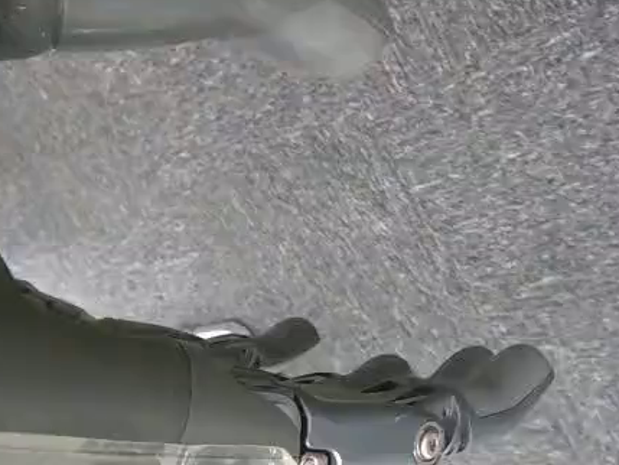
Query: How far is the spot at (595, 355) from where the picture was taken?
Result: 0.87 m
Query: Tell me: the spot at (437, 45) or the spot at (237, 126), which is nearer the camera?
Result: the spot at (437, 45)
Query: Give me the range from the camera to the spot at (600, 137).
Result: 0.69 m
Query: is the spot at (13, 106) further away than 3.5 m from cam
Result: no
